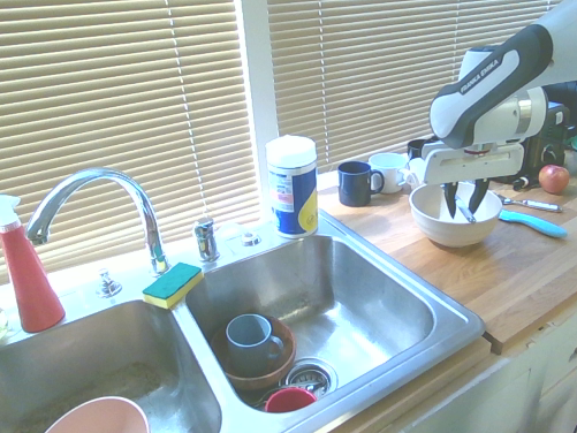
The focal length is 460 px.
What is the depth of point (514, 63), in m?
0.547
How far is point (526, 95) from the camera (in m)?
0.680
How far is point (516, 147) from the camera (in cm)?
83.9
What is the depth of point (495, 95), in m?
0.582
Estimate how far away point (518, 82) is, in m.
0.548
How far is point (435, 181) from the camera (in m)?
0.862
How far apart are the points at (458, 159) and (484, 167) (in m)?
0.056
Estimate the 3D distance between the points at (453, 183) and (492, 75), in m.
0.335
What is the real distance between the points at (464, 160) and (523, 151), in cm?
11.0
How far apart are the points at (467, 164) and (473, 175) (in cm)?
3.2
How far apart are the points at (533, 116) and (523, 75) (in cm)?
16.9
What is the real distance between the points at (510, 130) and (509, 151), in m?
0.184
